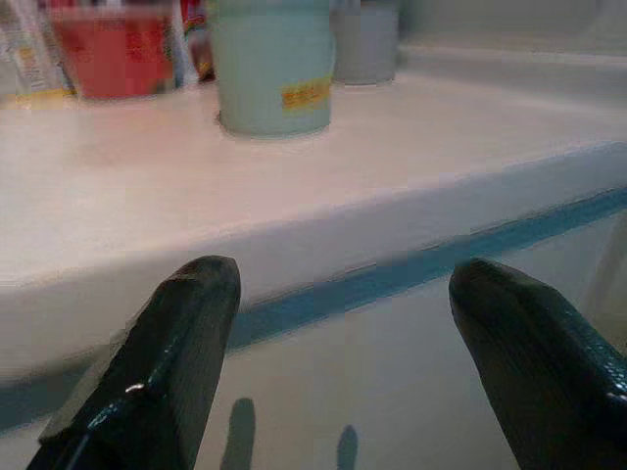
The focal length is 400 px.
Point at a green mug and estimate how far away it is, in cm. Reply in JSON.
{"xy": [273, 66], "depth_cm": 24.2}
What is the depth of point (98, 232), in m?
0.151
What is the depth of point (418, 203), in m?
0.189
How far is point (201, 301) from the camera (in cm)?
7.5
